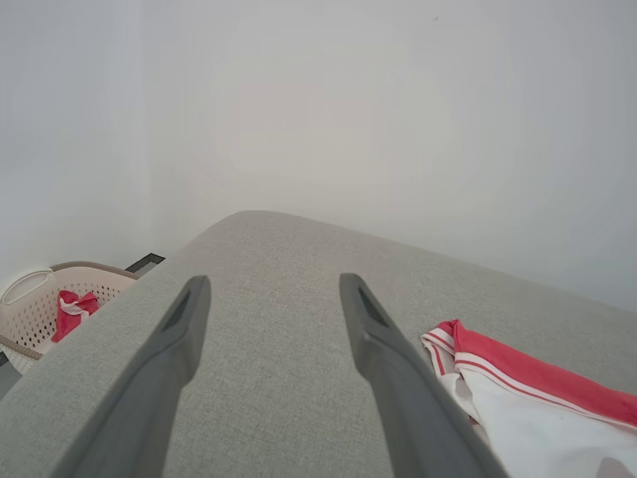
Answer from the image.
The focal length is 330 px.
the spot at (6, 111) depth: 46.0 centimetres
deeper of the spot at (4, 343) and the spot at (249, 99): the spot at (249, 99)
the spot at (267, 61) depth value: 62.6 centimetres
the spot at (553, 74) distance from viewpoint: 51.6 centimetres
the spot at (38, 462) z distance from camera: 19.6 centimetres
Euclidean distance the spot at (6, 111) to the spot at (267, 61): 46.4 centimetres
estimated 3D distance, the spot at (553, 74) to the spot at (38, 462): 74.9 centimetres
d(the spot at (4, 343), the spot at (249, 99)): 62.6 centimetres
